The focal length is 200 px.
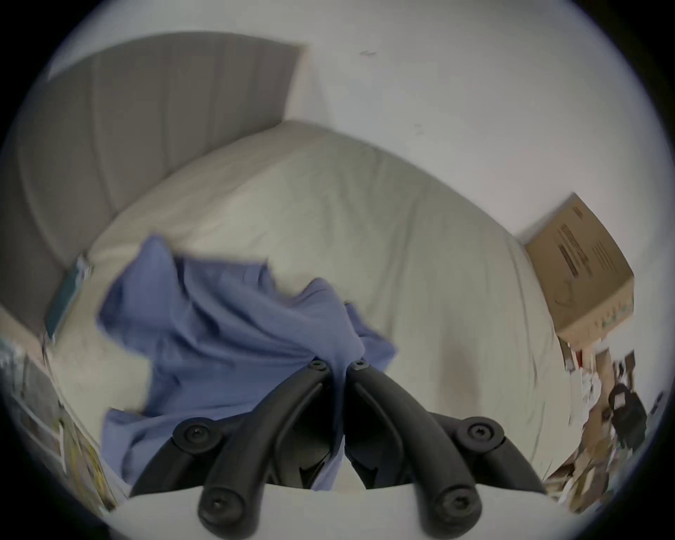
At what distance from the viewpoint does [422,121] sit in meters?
0.634

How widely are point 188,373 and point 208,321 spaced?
7.0 cm

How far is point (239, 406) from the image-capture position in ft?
0.551

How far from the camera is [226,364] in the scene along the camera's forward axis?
0.187 meters

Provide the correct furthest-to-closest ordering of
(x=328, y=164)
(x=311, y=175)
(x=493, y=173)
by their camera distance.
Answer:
(x=493, y=173)
(x=328, y=164)
(x=311, y=175)

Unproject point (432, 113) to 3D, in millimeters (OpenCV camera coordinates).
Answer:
(389, -649, 595)

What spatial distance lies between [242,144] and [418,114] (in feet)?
2.263

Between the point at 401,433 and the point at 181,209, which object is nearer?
the point at 401,433

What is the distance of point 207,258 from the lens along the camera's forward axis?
25.8 centimetres

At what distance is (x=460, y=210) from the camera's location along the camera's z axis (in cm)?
69.7

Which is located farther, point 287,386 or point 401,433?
point 287,386

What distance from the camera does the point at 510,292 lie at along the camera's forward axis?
49.8 cm

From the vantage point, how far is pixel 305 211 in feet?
1.248

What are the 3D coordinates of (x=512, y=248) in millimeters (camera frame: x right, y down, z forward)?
(899, -118, 767)

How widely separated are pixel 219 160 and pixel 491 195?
44.45 inches

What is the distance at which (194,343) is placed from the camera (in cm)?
18.2

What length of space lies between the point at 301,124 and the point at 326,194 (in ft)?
1.935

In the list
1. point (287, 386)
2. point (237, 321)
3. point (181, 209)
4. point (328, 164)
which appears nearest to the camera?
point (287, 386)

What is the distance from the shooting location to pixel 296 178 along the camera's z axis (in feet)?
1.442

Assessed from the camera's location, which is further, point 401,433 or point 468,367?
point 468,367

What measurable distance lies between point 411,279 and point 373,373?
0.314m

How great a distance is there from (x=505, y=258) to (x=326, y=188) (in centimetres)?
75.4

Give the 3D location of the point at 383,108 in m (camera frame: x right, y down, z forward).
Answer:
(0.190, -0.679, 0.642)
